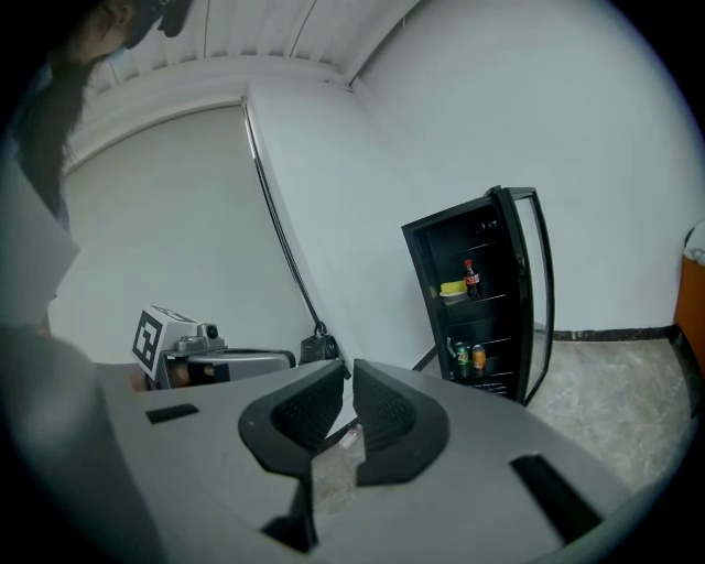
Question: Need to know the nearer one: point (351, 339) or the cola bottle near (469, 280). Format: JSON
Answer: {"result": "cola bottle near (469, 280)"}

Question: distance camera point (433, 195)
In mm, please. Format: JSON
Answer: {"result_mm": 1131}

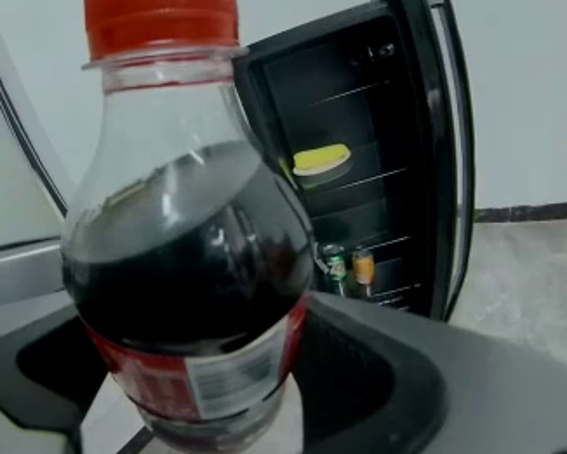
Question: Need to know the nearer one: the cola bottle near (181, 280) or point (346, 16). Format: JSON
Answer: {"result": "cola bottle near (181, 280)"}

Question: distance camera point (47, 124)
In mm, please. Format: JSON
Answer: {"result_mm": 442}

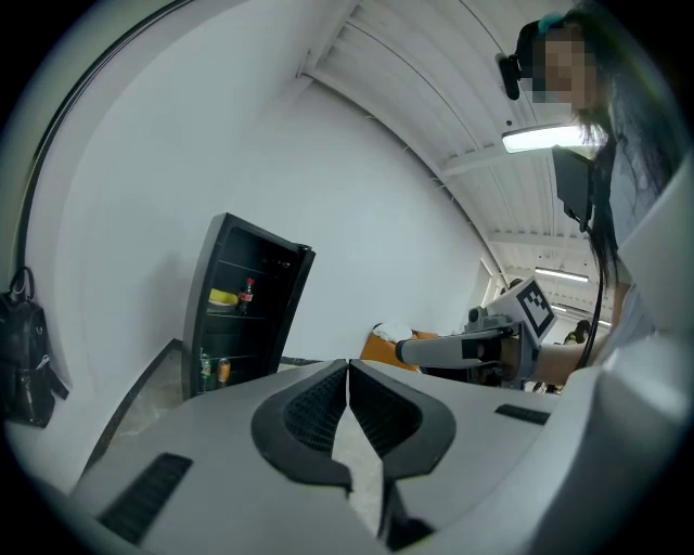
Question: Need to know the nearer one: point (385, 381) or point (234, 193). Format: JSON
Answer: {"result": "point (385, 381)"}

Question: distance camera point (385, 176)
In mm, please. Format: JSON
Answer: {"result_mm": 1598}

